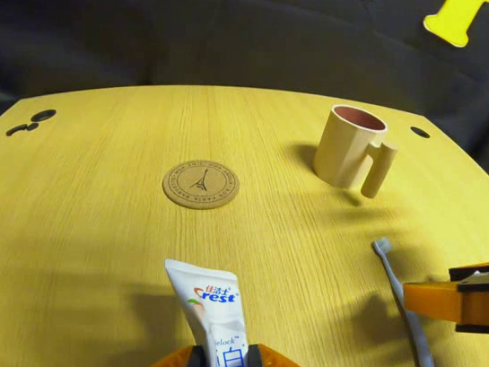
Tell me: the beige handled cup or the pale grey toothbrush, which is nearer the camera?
pale grey toothbrush

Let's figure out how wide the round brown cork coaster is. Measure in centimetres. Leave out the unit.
9.0

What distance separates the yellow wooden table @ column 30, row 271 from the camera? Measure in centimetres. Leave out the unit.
22.4

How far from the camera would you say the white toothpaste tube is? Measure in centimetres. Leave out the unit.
12.8

